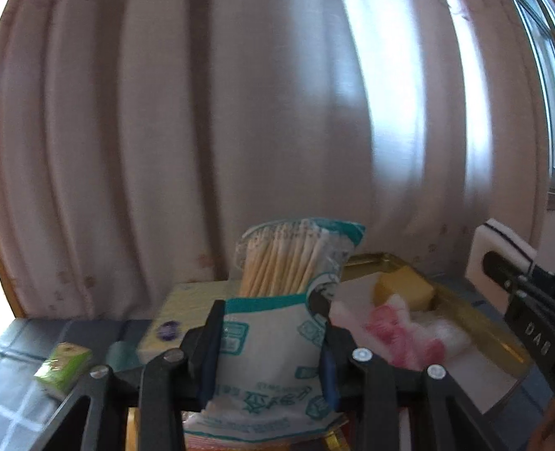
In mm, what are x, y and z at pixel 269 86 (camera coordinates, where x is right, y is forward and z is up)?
(-8, 252, 154)

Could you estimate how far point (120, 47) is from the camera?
0.646 feet

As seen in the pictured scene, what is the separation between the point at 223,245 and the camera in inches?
12.05

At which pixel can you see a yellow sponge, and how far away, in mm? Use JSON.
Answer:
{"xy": [404, 289], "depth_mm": 270}

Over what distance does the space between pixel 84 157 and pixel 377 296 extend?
0.388 meters

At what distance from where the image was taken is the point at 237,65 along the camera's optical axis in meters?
0.237

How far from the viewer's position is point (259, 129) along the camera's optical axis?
0.267 meters

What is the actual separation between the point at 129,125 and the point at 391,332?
333 millimetres

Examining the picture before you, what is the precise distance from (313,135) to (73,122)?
0.906ft

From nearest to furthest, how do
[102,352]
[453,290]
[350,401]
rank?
[350,401] → [102,352] → [453,290]

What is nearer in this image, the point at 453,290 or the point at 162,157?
the point at 162,157

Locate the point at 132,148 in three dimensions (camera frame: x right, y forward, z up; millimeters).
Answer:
(-154, 233, 86)

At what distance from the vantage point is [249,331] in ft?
0.297

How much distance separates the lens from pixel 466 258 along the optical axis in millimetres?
392

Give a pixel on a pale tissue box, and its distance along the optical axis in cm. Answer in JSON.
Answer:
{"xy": [187, 304], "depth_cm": 24.9}

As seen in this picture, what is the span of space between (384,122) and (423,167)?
0.296ft

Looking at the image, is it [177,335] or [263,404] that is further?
[177,335]

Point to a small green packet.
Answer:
(63, 368)

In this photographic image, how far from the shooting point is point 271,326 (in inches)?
3.58

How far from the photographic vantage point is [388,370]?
2.69 inches

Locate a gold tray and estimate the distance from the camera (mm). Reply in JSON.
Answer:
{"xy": [476, 315], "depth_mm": 197}
